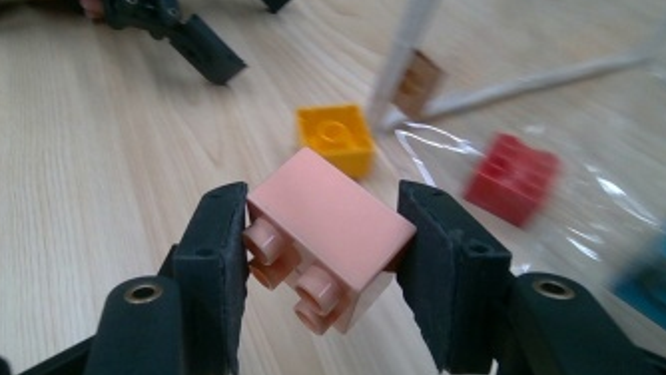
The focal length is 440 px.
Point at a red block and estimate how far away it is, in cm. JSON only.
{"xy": [511, 182], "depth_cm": 18.8}
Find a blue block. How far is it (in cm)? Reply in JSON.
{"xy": [665, 288], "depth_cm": 16.0}
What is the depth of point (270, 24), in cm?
29.8
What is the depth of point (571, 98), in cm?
25.2
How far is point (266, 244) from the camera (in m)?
0.09
